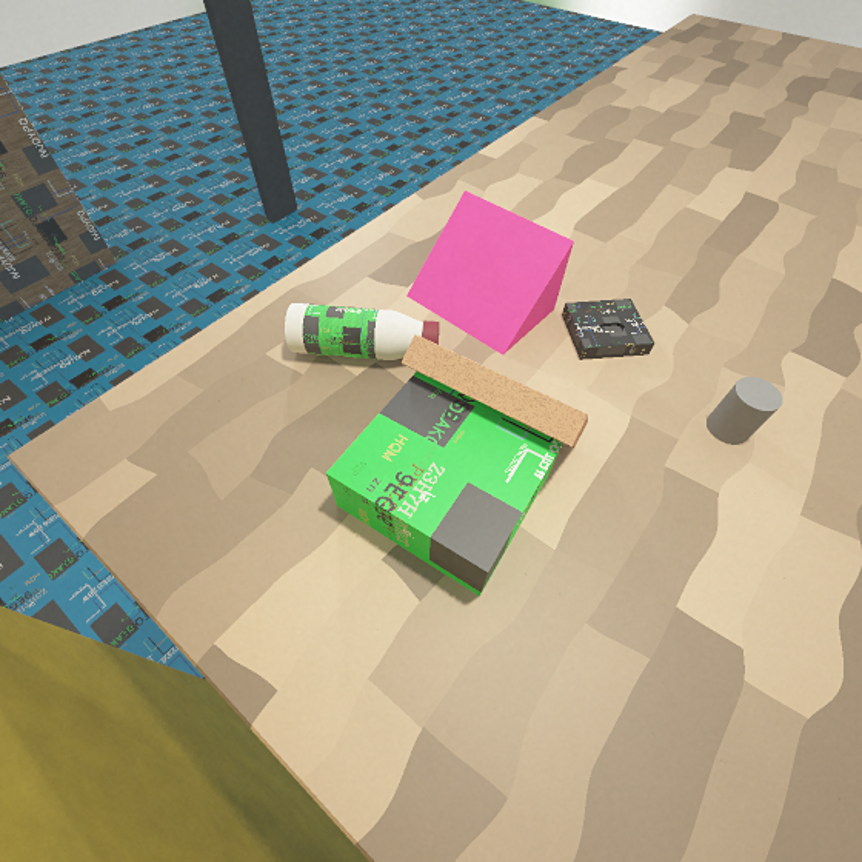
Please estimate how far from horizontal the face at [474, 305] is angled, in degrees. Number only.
42
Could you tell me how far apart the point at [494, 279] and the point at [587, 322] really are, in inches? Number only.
3.7
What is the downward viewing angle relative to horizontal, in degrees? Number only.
55
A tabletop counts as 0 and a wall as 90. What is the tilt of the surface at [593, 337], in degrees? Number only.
2
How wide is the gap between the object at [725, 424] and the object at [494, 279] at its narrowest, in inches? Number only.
6.6
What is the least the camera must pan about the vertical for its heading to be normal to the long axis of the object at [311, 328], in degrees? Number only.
6
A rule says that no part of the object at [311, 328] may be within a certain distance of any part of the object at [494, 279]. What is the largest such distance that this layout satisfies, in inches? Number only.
1.3
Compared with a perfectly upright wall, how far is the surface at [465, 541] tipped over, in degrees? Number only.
90
